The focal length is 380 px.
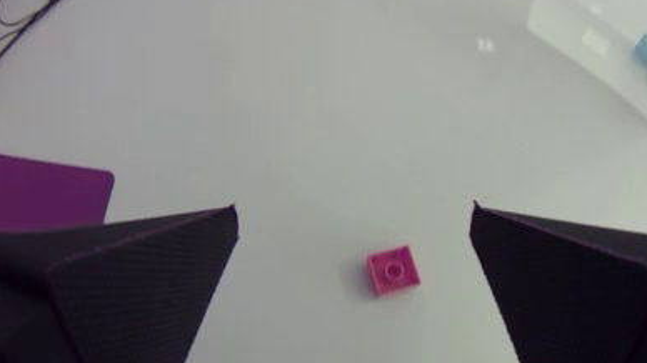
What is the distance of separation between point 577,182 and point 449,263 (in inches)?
6.10

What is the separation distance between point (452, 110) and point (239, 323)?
27.1cm

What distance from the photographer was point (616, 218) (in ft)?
0.931

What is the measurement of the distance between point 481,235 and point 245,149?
10.64 inches

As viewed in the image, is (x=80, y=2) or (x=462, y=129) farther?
(x=80, y=2)

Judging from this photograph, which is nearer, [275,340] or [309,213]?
[275,340]

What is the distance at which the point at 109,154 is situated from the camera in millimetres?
346

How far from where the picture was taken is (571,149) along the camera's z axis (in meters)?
0.319

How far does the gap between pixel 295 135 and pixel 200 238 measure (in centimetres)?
26.1

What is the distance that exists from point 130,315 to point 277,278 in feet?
0.769

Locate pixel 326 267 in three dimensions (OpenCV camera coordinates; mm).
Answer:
(1, 68, 293)

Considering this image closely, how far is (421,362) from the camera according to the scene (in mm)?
256

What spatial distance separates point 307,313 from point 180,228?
0.219m

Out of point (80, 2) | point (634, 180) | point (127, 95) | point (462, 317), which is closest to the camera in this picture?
point (462, 317)

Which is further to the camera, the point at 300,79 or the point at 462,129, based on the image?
the point at 300,79

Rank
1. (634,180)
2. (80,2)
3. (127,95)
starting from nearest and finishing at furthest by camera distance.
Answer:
1. (634,180)
2. (127,95)
3. (80,2)

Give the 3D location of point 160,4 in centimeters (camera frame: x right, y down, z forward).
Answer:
(-22.9, -23.2, 44.2)

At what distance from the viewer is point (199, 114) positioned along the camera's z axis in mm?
360

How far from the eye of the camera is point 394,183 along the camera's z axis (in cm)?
31.9

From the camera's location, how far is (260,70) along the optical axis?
14.91 inches

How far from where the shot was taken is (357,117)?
348mm

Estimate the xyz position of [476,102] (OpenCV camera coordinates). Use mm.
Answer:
(152, -76, 348)

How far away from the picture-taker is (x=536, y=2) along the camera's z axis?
0.349m
